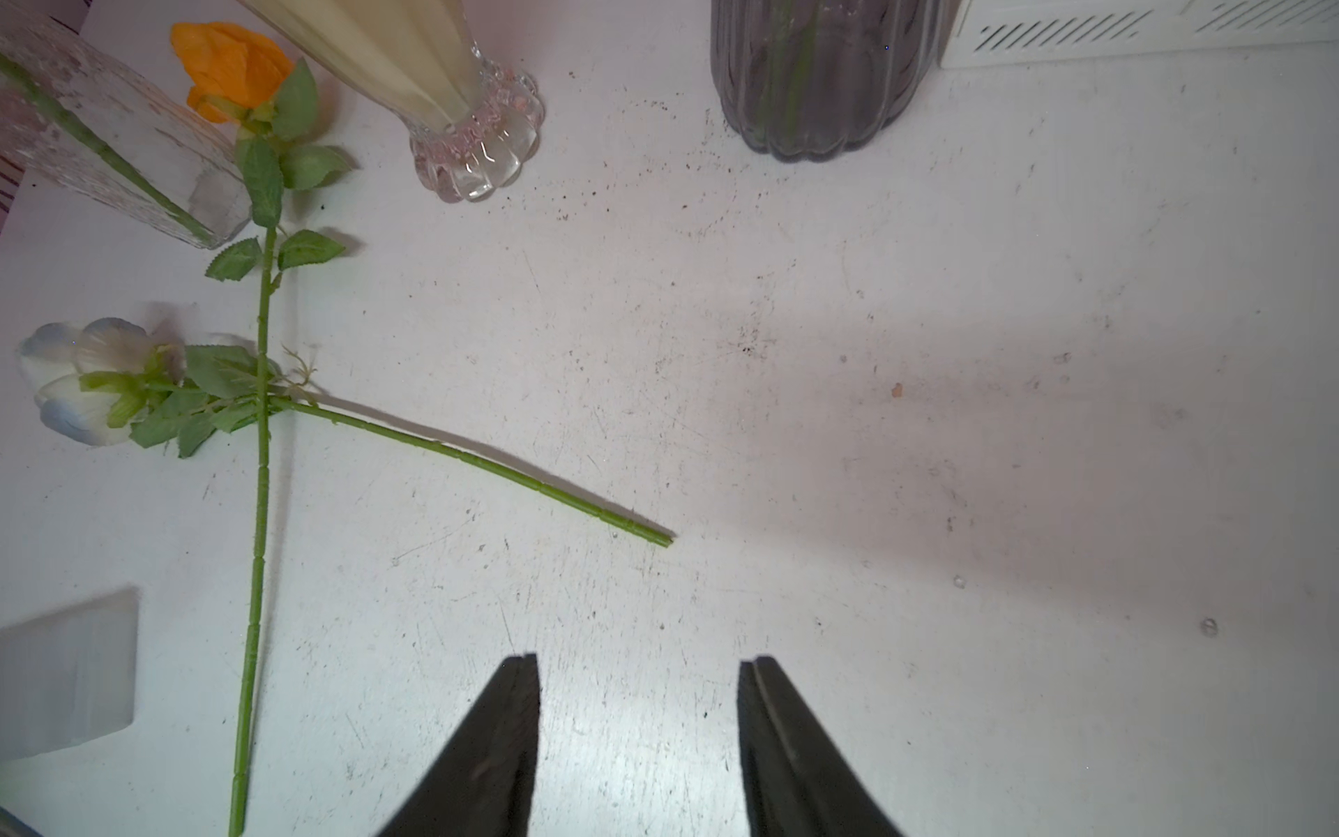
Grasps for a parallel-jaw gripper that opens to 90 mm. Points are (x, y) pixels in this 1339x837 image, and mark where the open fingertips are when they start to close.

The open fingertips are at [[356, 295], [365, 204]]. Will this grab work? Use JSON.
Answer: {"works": false, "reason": "misses"}

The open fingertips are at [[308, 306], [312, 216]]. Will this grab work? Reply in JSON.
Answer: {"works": true}

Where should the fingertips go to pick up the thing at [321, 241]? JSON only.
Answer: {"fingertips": [[317, 293], [329, 221]]}

